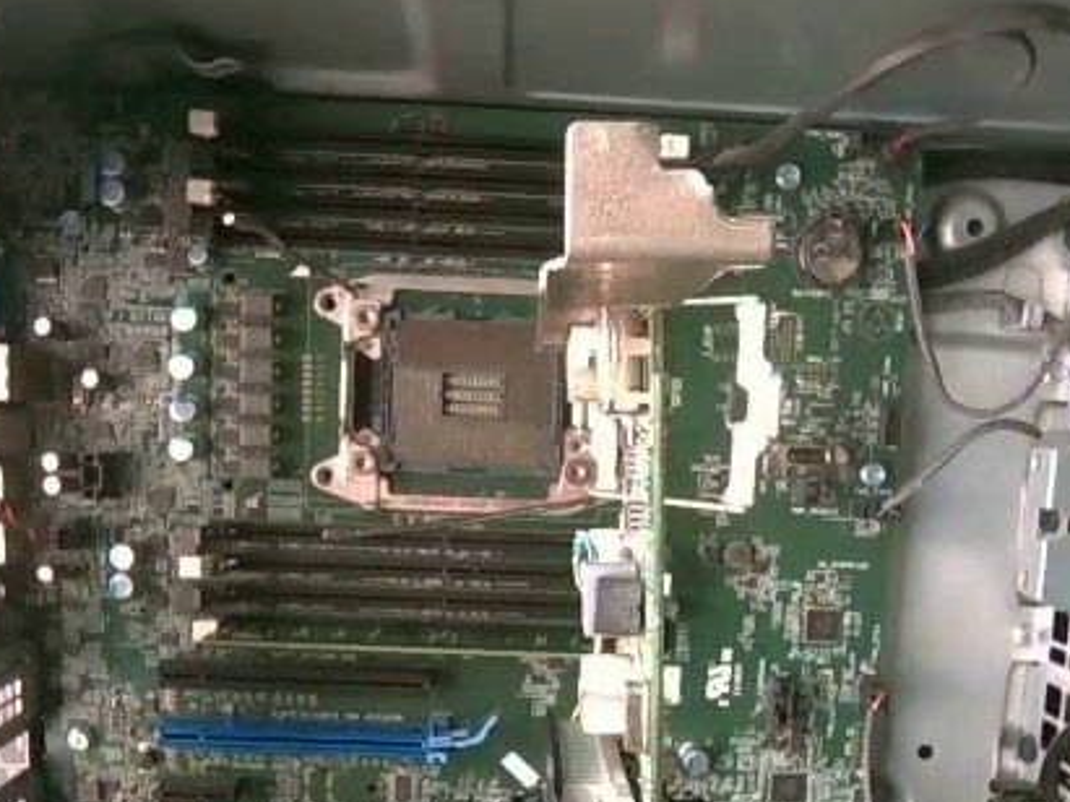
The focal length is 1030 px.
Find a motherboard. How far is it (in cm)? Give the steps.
Position in the image: (417, 553)
Edges: (36, 553), (878, 514)
Size in pixels = √((878 − 36)² + (553 − 514)²) = 843 px
Actual size ≈ 27.8 cm
Distance = focal length × actual size ÷ size in pixels = 1030 × 27.8 ÷ 843 = 34.0 cm
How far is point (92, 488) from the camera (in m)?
0.33
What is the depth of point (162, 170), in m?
0.32
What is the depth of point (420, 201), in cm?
32.5
